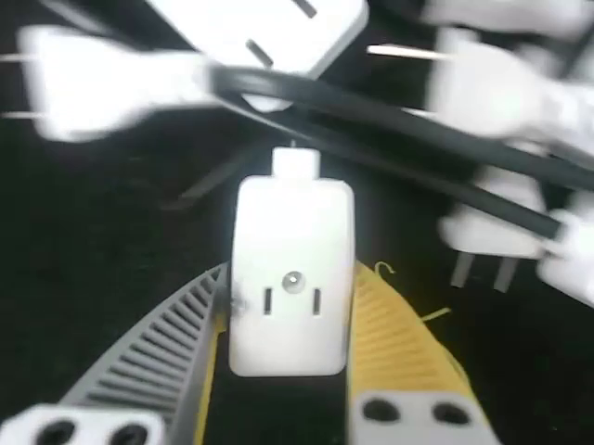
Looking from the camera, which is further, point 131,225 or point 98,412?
point 131,225

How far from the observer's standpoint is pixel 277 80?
4.23 inches

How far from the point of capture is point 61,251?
0.122m

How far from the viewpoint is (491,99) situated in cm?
11.4

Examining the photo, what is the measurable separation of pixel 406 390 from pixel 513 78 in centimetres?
8.6

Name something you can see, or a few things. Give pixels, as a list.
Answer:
- white outlet socket (291, 278)

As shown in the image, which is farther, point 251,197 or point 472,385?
point 472,385

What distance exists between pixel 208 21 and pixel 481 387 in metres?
0.140

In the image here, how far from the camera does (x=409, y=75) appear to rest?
0.119 m

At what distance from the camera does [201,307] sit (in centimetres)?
10.8

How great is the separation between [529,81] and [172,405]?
0.385ft

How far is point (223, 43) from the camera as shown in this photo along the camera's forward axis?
10.9 cm

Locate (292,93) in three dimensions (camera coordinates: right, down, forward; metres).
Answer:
(0.002, -0.031, 0.108)

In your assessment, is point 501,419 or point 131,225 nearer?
point 131,225

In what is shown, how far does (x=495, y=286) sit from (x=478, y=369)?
0.029 metres

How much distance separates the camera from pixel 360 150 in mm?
115

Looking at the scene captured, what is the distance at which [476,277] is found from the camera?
13.3 cm

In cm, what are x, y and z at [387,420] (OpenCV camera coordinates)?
(1.9, 3.8, 7.8)
